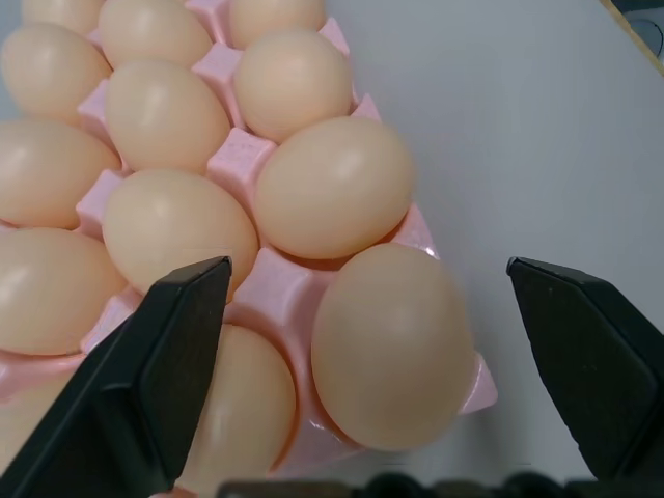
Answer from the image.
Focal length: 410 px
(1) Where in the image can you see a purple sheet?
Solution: purple sheet not found
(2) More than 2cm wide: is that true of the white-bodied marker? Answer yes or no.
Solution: not visible
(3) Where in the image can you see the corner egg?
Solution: x=392, y=346
